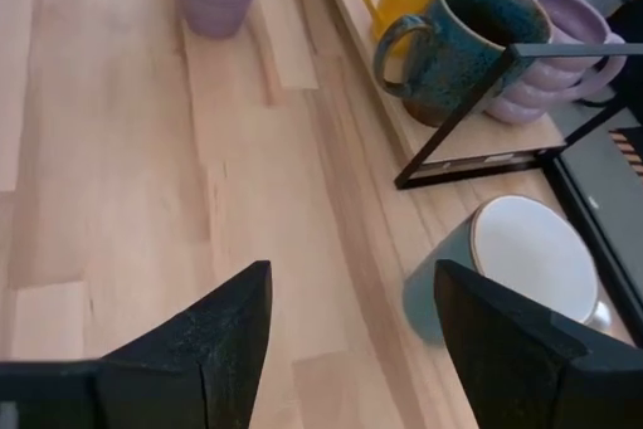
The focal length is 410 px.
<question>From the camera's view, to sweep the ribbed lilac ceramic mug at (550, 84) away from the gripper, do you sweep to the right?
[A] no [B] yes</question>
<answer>B</answer>
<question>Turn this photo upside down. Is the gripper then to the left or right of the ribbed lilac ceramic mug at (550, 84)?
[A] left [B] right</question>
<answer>B</answer>
